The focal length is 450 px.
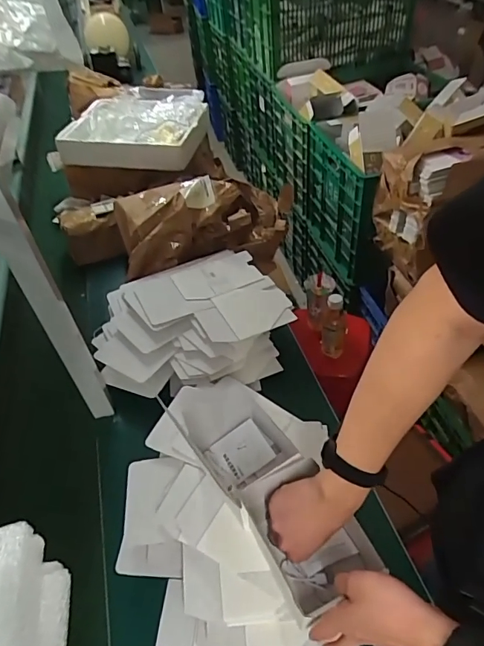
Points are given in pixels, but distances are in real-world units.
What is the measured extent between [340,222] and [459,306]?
1332 mm

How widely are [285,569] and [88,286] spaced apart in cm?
90.9

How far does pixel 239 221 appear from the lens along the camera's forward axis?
3.897 feet

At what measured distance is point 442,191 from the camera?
1.106 meters

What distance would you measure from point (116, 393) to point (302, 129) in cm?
131.9

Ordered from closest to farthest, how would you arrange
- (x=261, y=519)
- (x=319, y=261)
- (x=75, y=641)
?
1. (x=261, y=519)
2. (x=75, y=641)
3. (x=319, y=261)

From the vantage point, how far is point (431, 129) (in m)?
1.403

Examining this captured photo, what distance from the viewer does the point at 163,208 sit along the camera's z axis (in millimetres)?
1092

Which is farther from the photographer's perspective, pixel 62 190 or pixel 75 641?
pixel 62 190

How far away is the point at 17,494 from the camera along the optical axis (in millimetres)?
763

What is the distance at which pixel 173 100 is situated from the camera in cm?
140.2

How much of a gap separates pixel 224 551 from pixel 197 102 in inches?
52.27

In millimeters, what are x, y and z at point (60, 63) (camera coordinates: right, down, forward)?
(-404, -576, 1032)

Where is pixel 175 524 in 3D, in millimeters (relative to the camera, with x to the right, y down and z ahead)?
(-97, 293, 643)

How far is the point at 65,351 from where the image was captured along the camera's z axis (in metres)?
0.760

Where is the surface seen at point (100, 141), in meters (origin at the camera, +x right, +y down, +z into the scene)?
(-0.415, -0.533, 1.350)

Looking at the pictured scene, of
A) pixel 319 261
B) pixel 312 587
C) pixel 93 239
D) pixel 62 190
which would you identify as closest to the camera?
pixel 312 587

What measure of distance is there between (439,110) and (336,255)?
1.859 feet

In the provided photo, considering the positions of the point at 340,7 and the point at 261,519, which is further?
the point at 340,7

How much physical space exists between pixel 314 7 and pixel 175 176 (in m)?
1.169

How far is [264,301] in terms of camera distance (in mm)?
942

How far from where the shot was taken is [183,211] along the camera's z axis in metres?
1.053

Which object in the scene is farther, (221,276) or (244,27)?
(244,27)
